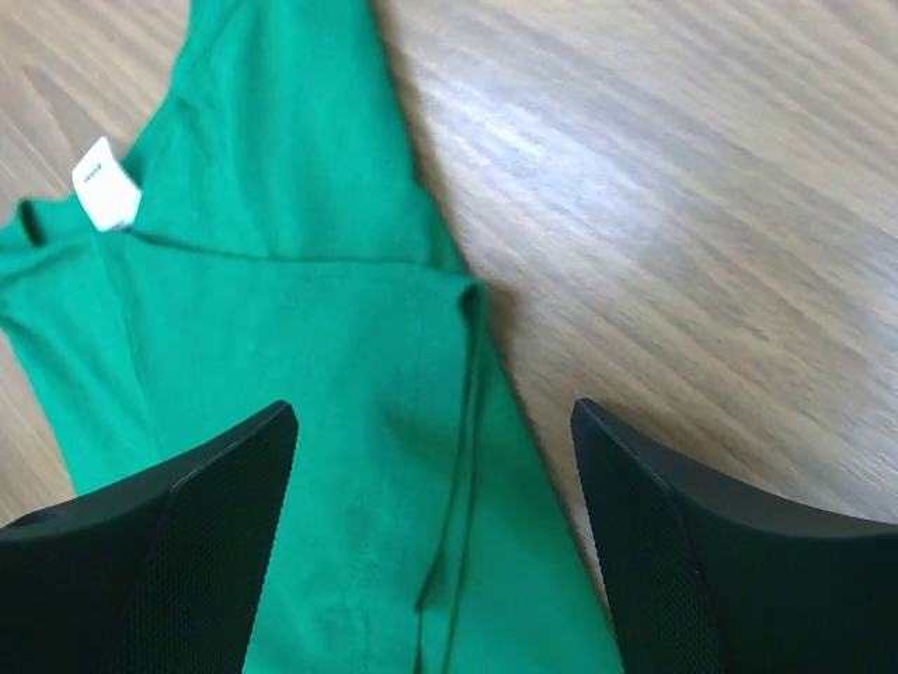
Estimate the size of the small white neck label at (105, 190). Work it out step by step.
Real size ≈ 3.3 cm
Endpoints: (84, 156), (128, 226)
Size in the image = √((128 - 84)² + (226 - 156)²) = 83 px
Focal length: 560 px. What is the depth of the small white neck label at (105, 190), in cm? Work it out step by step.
Depth = focal length × real size / size in the image = 560 × 3.3 / 83 = 22.3 cm
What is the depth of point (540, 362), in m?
0.156
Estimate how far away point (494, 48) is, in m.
0.152
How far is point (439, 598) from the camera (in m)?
0.177
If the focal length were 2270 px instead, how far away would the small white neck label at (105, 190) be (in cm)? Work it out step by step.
Depth = focal length × real size / size in the image = 2270 × 3.3 / 83 = 90.3 cm
